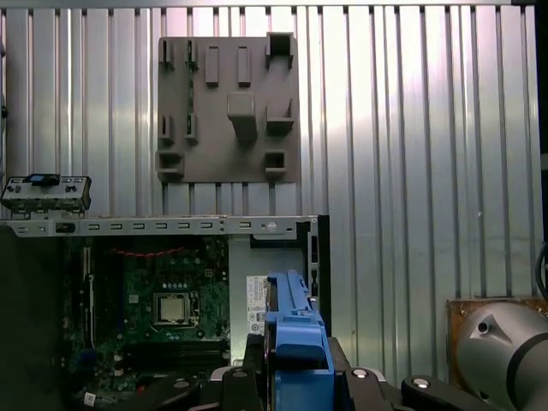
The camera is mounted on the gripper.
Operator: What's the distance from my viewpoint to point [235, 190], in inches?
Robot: 19.8 in
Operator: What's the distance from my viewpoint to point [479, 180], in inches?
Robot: 20.3 in
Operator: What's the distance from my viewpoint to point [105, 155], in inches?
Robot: 19.7 in
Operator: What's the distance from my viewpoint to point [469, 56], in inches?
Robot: 20.5 in
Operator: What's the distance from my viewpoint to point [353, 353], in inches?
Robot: 19.9 in
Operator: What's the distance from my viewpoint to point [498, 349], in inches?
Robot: 17.1 in
